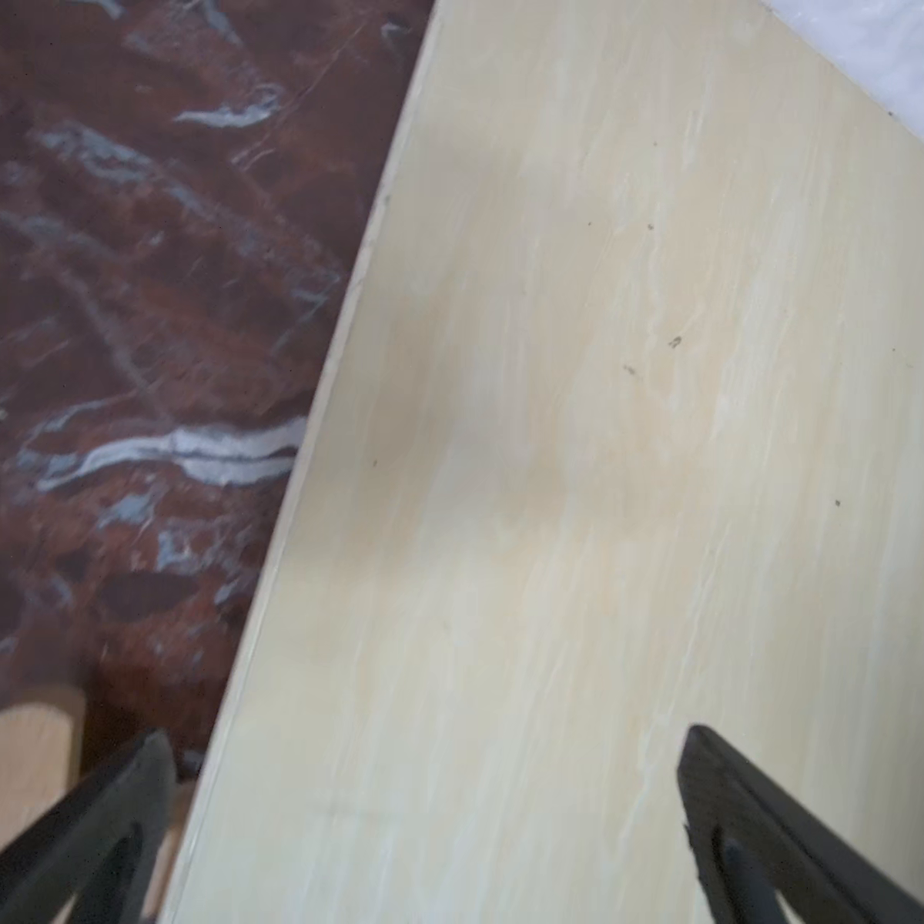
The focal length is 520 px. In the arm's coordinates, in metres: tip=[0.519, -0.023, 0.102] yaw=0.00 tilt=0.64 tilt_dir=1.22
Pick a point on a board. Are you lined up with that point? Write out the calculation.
Board: at (621, 527)
Going straight down, the gripper lands at: (382, 681)
Offset right in the picture ≈ 0.079 m
Offset up in the picture ≈ 0.038 m
Picture right, in the arm's axes = (cos(yaw), sin(yaw)) = (cos(0.00), sin(0.00)) = (1.000, 0.000)
Picture up, in the arm's axes = (-sin(yaw), cos(yaw)) = (0.000, 1.000)
Move = offset right · picture right + offset up · picture up = 0.079 · (1.000, 0.000) + 0.038 · (0.000, 1.000) = (0.079, 0.038) m
Target = tip + move = (0.519, -0.023) + (0.079, 0.038) = (0.598, 0.015) m
Length of the move = √(0.079² + 0.038²) = 0.088 m
Lined up (within 0.02 m)? 0.088 ≥ 0.02, so no
